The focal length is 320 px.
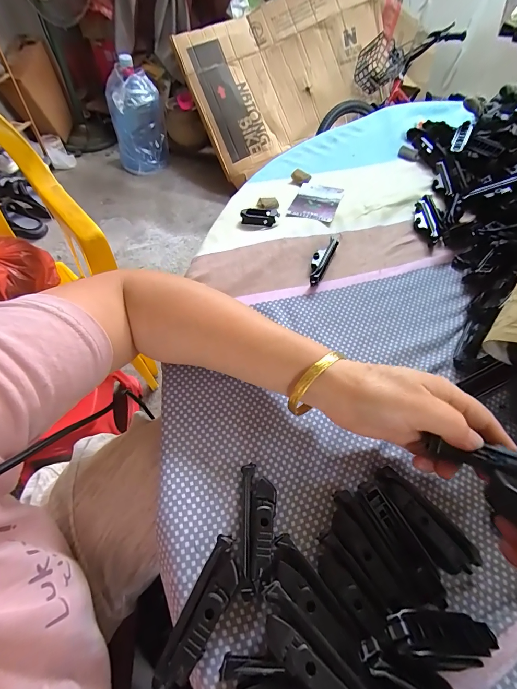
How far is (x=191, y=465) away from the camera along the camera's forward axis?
0.256m

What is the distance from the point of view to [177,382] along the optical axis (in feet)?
0.968

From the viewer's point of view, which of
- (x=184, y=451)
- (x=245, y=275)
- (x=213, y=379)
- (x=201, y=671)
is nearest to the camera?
(x=201, y=671)

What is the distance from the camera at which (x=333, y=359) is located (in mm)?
229

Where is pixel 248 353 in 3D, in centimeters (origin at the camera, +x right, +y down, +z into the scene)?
(-0.7, 0.7, 24.7)

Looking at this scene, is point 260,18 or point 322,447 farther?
point 260,18

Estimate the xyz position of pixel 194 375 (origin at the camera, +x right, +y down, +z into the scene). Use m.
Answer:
(-0.060, 0.029, 0.300)

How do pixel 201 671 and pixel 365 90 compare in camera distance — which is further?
pixel 365 90

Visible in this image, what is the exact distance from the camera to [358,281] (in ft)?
1.226

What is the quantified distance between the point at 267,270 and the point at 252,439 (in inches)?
7.55

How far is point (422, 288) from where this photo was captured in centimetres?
37.5

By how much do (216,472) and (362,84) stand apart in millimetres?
2277

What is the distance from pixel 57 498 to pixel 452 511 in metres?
0.351

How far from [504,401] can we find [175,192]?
200.8 centimetres

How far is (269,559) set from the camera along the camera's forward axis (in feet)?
0.671

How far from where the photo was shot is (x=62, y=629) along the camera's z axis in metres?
0.210

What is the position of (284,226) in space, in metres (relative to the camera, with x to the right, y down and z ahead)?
(0.033, -0.151, 0.412)

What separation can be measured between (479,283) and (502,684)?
0.334 m

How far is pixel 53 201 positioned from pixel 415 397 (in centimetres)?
88.8

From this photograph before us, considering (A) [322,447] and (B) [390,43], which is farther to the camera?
(B) [390,43]

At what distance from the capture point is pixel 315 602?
19.6 centimetres

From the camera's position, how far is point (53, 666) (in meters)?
0.213

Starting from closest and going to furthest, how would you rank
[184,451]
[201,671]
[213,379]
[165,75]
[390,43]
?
1. [201,671]
2. [184,451]
3. [213,379]
4. [390,43]
5. [165,75]
